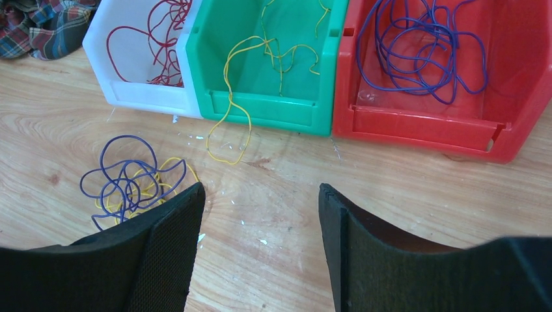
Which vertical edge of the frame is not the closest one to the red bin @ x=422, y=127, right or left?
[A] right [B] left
B
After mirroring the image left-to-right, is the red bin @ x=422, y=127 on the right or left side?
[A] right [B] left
B
